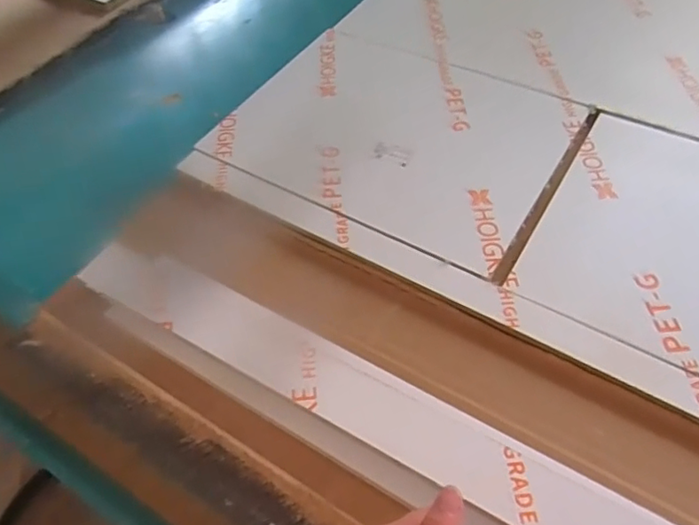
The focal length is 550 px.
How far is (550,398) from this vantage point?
21.43 inches

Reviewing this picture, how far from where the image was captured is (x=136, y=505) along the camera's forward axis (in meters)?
0.637

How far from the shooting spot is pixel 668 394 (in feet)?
1.739

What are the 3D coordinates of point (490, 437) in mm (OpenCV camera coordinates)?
(126, 156, 493)

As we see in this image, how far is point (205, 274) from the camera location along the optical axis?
0.649 metres

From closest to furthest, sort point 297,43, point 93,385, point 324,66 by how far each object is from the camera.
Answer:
1. point 93,385
2. point 324,66
3. point 297,43

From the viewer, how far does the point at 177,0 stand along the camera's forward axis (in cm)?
114.2

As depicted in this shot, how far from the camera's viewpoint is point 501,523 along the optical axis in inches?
17.60

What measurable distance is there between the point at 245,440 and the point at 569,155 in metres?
0.537

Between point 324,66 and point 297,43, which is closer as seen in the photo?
point 324,66

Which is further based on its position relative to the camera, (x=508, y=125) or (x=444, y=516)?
(x=508, y=125)

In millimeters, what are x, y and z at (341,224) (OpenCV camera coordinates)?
(-10, -46, 675)

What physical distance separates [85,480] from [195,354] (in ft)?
0.802

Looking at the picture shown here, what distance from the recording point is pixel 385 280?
629 mm

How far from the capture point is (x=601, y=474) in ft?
1.674

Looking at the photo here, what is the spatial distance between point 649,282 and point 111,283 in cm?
59.9

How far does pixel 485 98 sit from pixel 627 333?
39.8cm

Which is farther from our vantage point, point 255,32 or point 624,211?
point 255,32

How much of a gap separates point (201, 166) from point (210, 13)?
55.0cm

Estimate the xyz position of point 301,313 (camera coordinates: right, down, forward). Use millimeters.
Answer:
(-55, 58, 628)

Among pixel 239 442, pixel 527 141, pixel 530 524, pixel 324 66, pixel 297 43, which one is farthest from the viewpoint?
pixel 297 43

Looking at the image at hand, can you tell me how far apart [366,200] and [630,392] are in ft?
1.181

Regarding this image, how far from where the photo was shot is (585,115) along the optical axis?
2.543ft
